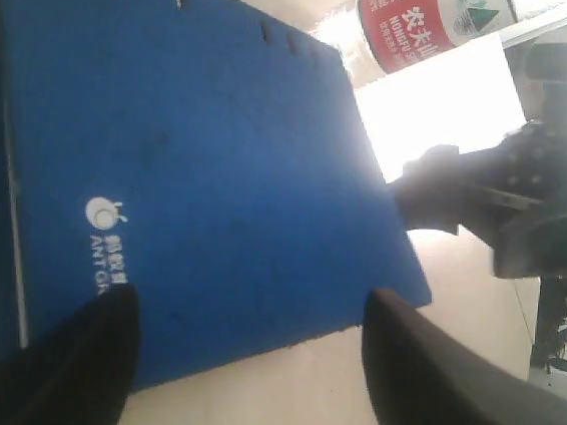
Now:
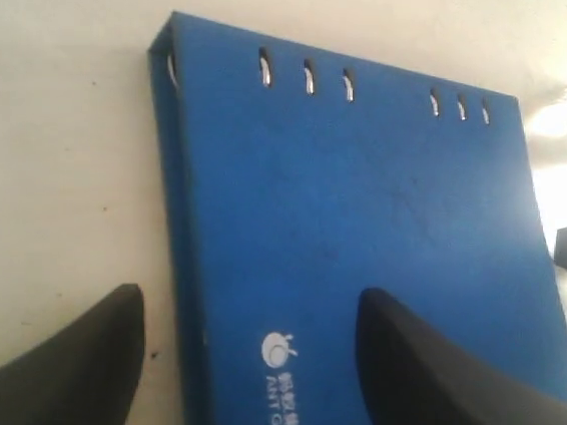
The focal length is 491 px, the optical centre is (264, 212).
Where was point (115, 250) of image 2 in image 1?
out of view
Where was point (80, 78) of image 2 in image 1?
out of view
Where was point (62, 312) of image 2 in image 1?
out of view
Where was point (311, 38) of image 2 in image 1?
out of view
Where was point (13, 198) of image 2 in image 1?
out of view
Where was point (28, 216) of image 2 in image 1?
out of view
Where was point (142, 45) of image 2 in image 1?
out of view
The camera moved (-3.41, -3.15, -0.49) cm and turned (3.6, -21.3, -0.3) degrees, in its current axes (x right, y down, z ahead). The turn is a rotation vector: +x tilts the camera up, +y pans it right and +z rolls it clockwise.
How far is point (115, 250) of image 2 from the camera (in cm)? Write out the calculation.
In image 1: out of view, so can't triangulate
Estimated depth ≈ 14.2 cm
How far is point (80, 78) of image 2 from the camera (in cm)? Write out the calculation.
In image 1: out of view, so can't triangulate
Estimated depth ≈ 15.3 cm
